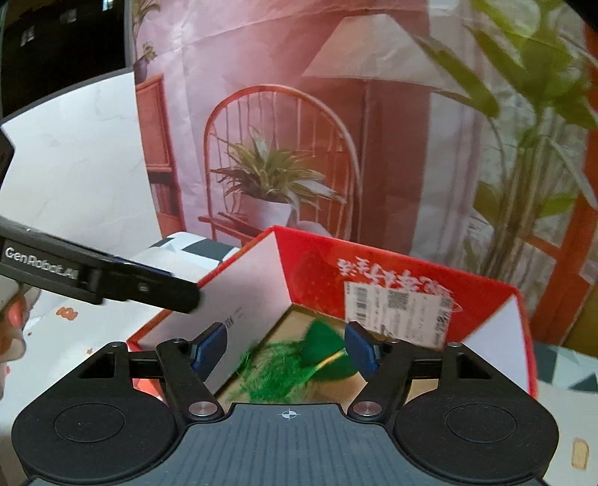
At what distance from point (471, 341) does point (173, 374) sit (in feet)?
1.034

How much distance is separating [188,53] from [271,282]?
620 millimetres

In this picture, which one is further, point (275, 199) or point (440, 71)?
point (275, 199)

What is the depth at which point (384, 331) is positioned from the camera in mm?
325

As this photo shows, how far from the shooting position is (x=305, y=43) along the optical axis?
39.2cm

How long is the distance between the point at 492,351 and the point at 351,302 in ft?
0.596

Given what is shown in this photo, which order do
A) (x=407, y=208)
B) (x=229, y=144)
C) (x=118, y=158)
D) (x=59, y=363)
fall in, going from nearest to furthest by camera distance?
(x=59, y=363) → (x=407, y=208) → (x=229, y=144) → (x=118, y=158)

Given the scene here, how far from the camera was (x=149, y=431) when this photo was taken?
1.75 inches

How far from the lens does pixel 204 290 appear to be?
26.6 cm

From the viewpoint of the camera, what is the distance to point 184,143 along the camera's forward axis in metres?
0.689

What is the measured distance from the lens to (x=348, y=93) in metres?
0.410

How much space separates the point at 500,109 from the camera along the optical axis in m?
0.278

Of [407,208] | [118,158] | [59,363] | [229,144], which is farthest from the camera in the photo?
[118,158]

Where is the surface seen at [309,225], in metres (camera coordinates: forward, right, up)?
(0.600, 0.049, 0.074)

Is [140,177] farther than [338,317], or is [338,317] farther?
[140,177]

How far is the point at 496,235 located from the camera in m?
0.375

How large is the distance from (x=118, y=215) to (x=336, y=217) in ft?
3.187

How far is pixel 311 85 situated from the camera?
436 mm

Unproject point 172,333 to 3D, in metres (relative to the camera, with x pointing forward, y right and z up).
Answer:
(0.232, -0.103, -0.067)

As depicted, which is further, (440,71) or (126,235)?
(126,235)

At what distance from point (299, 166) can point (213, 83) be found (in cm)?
29.6

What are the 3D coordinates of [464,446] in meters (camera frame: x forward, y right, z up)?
(0.037, 0.035, -0.037)

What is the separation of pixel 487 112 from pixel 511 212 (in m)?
0.164
